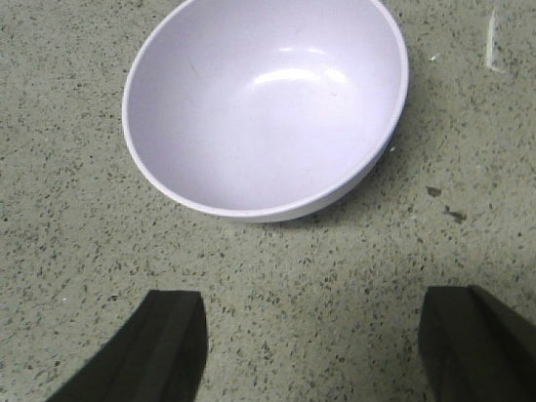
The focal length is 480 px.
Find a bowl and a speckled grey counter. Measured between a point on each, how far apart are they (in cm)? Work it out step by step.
Bowl: pixel (266, 93), depth: about 27.3 cm
Speckled grey counter: pixel (508, 171), depth: about 24.6 cm
Offset across the image: about 13.3 cm
Depth offset = 27.3 - 24.6 = 2.7 cm
Distance = sqrt(offset across the image^2 + depth offset^2) = sqrt(13.3^2 + 2.7^2) = 13.6 cm
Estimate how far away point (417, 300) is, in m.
0.23
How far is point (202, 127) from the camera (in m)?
0.26
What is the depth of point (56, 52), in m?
0.34
